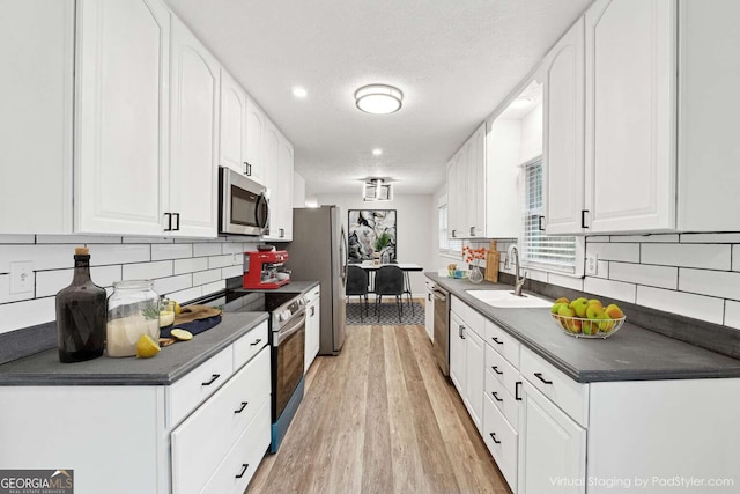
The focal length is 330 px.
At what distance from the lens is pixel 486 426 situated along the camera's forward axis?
78.1 inches

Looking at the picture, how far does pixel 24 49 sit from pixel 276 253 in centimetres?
214

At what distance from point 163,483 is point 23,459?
434 mm

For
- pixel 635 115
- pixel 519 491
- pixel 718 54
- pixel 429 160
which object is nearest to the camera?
pixel 718 54

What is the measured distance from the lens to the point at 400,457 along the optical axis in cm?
200

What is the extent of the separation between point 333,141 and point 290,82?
4.39ft

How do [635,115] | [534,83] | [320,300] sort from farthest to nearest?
1. [320,300]
2. [534,83]
3. [635,115]

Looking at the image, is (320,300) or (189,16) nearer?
(189,16)

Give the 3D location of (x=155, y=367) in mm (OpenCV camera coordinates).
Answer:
(-710, 398, 1080)

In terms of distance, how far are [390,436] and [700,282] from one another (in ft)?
6.15

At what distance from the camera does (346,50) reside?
1.90 meters

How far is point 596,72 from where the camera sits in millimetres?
1471

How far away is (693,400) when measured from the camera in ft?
3.49

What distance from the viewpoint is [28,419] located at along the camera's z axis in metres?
1.01

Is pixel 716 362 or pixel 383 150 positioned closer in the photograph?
pixel 716 362

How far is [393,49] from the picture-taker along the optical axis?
6.16ft

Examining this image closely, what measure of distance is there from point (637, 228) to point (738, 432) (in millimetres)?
714

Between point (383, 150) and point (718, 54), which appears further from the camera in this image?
point (383, 150)

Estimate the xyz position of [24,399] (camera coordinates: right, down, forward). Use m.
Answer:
(-1.07, 0.47, 1.01)

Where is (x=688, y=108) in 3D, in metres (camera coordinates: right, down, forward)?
(1.06, -0.46, 1.09)

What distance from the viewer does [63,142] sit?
1.04 metres

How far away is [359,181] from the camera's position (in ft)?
19.1

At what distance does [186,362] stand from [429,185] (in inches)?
225
